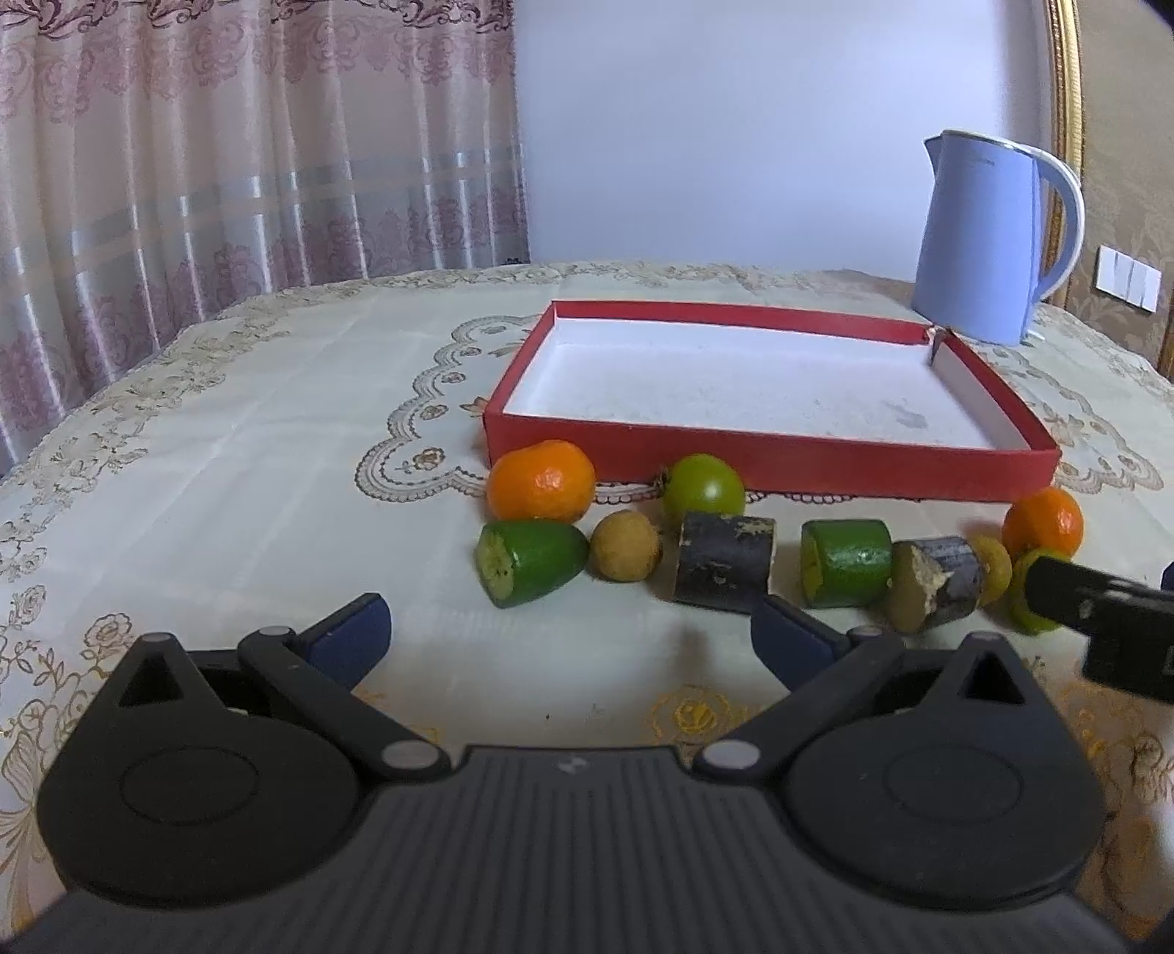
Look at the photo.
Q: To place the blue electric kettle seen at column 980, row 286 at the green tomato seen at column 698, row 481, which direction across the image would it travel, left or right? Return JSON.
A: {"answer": "left"}
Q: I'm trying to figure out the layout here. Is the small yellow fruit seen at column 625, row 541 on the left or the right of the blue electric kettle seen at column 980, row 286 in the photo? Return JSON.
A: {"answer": "left"}
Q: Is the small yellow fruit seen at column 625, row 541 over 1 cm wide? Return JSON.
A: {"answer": true}
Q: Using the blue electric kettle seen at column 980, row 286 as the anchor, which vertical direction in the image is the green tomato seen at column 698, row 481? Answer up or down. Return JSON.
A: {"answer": "down"}
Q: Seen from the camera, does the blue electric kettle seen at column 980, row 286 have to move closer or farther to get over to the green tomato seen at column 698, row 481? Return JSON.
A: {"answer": "closer"}
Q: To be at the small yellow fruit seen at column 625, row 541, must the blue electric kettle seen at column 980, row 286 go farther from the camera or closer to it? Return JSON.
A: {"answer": "closer"}
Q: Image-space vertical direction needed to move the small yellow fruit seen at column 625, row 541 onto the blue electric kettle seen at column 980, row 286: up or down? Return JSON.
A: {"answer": "up"}
